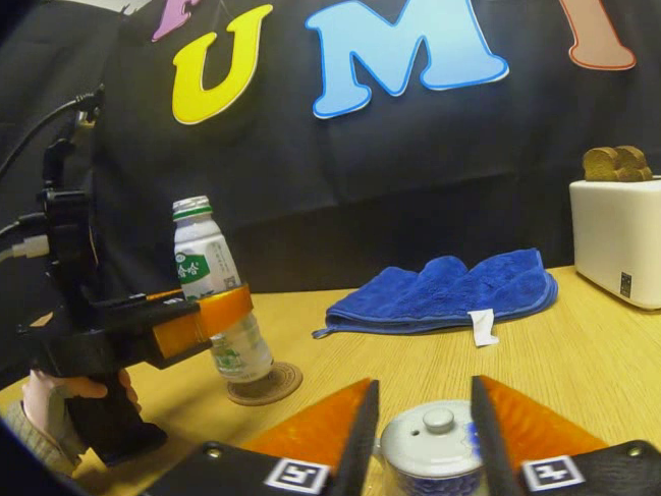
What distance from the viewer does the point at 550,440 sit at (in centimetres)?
6.7

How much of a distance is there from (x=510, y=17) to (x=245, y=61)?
543 mm

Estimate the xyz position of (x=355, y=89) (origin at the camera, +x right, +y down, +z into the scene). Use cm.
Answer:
(2.8, -31.4, 51.0)

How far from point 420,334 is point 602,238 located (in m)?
0.265

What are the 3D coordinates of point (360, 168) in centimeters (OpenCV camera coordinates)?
(4.6, -15.4, 54.2)

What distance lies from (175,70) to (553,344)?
98.8cm

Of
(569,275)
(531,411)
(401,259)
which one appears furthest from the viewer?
(401,259)

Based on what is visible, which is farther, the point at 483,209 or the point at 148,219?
the point at 148,219

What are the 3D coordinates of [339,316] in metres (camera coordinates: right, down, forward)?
(0.010, 0.102, 0.425)

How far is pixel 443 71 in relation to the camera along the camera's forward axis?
454 mm

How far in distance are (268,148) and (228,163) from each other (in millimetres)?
103

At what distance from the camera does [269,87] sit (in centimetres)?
57.4

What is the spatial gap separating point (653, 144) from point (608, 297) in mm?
371

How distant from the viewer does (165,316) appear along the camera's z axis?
7.28 inches

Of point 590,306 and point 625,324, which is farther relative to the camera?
point 590,306

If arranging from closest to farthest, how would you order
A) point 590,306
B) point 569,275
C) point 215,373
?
point 590,306 → point 215,373 → point 569,275

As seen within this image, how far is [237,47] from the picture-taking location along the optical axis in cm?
58.8

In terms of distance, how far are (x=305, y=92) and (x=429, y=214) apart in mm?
348

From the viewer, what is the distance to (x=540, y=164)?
0.431 metres

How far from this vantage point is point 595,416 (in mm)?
132

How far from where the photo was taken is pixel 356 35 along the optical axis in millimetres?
491

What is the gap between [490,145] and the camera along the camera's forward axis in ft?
1.493

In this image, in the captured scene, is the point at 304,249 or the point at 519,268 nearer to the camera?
the point at 519,268
